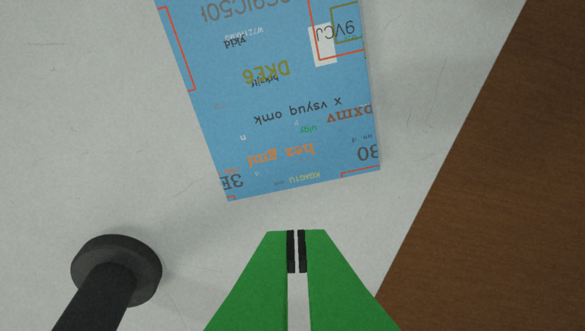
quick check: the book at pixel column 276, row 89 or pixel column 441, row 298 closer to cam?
The book at pixel column 276, row 89 is closer to the camera.
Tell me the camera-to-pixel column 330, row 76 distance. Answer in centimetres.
That's 30.0 centimetres.
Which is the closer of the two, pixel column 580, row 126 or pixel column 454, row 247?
I'd say pixel column 580, row 126.
